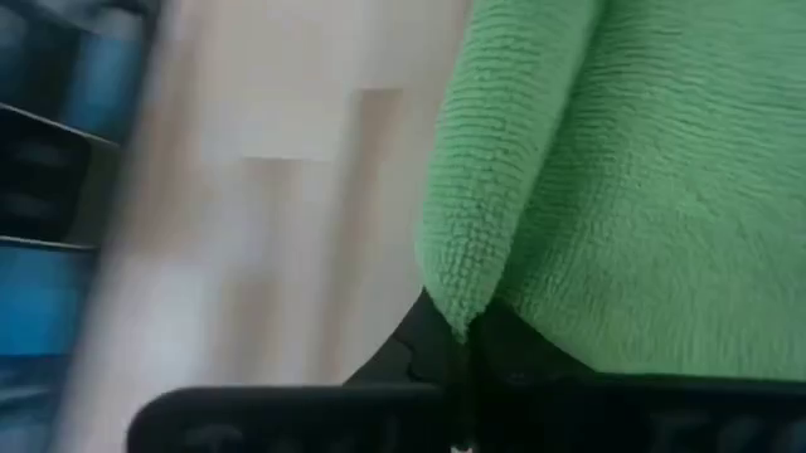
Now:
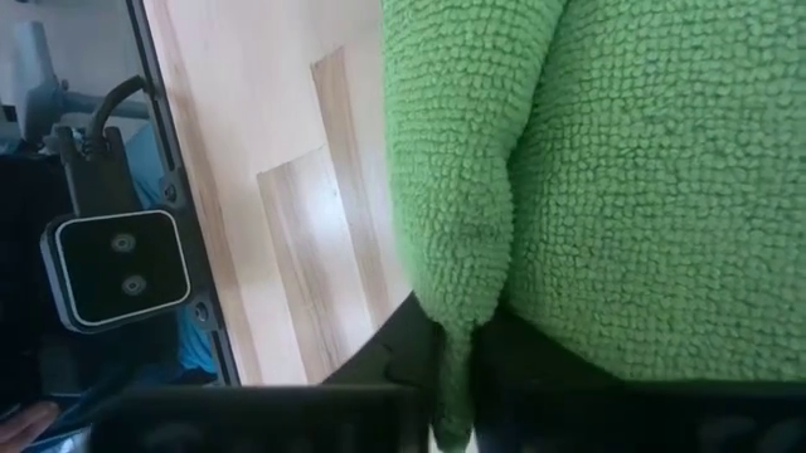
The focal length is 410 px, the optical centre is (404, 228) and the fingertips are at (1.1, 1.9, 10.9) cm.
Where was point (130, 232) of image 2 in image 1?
[57, 147]
